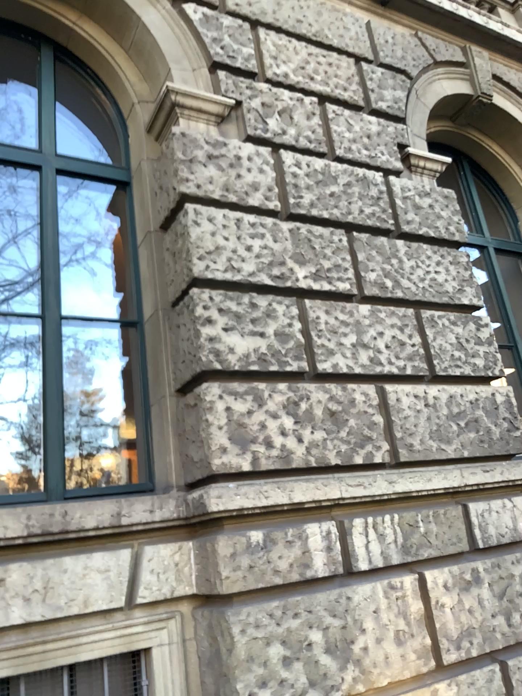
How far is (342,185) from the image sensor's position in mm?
3805

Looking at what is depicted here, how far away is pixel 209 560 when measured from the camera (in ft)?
8.64

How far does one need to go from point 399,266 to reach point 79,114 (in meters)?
2.45

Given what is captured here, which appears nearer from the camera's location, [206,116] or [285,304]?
[285,304]

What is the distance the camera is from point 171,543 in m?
2.78

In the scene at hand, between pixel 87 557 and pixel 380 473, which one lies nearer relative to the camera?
pixel 87 557

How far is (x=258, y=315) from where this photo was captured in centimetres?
312

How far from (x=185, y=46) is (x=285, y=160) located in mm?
946

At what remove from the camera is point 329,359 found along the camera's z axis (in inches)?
128

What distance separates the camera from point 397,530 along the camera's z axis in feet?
10.1

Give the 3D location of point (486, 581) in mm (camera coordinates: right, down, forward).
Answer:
(1245, 1324, 3199)

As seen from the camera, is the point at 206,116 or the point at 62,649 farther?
the point at 206,116

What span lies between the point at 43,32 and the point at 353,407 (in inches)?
120

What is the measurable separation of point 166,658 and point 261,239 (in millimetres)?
2165

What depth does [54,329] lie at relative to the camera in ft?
10.4

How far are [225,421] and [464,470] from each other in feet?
5.05

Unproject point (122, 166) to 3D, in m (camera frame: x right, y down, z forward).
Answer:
(-0.95, -1.21, 4.03)

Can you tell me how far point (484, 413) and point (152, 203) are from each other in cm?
241

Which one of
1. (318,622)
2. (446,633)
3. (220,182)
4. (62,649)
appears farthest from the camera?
(220,182)

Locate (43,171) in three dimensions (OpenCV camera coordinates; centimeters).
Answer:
(-128, -101, 346)

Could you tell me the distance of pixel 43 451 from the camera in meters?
2.94

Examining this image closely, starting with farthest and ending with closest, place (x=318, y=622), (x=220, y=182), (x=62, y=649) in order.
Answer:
(x=220, y=182) → (x=318, y=622) → (x=62, y=649)

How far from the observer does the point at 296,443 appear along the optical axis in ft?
9.61
